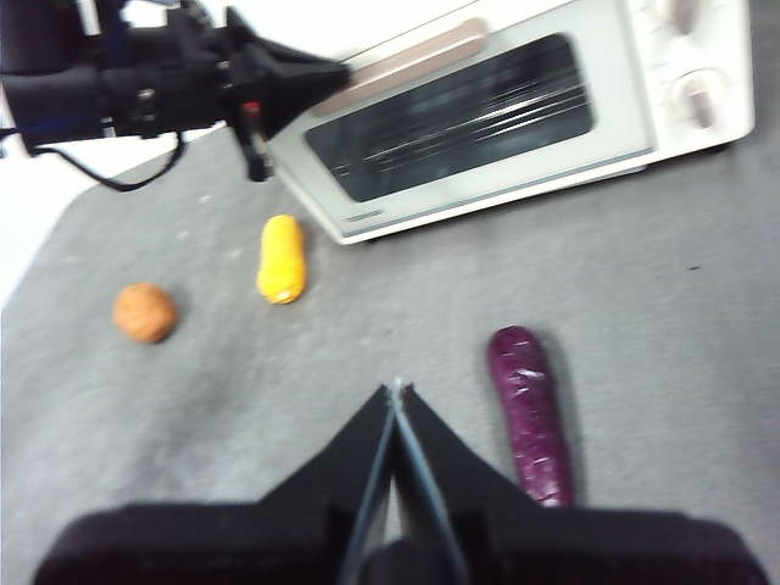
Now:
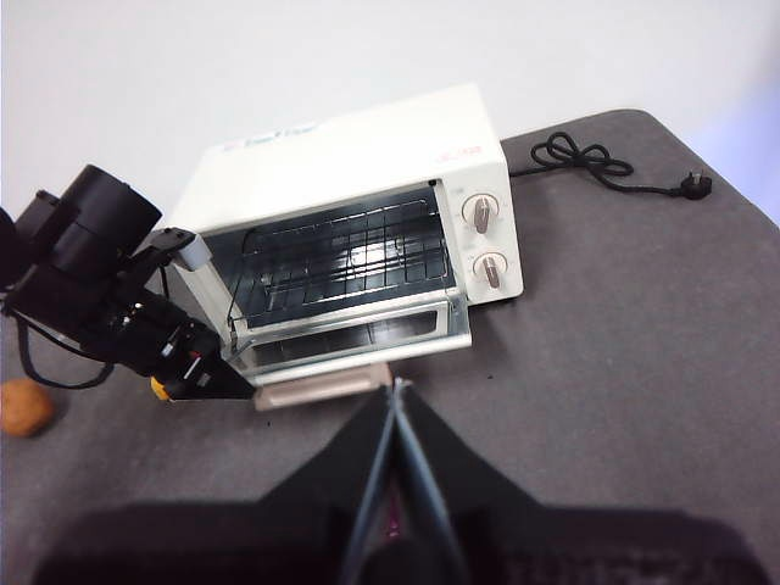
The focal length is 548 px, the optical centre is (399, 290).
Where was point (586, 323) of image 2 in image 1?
out of view
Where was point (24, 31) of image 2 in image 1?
out of view
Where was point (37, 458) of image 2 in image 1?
[164, 366]
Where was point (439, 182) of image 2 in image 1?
out of view
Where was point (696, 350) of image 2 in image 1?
out of view
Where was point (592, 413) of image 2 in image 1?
out of view
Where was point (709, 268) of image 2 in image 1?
out of view
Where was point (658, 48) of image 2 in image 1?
out of view
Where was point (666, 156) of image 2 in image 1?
out of view
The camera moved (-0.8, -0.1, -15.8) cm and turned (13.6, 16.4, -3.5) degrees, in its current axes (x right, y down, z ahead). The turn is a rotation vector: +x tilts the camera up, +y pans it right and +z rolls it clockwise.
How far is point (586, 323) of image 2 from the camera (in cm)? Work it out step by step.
In image 1: out of view, so can't triangulate
Estimated depth ≈ 60.8 cm
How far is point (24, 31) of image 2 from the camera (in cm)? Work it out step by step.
In image 1: out of view, so can't triangulate
Estimated depth ≈ 80.5 cm
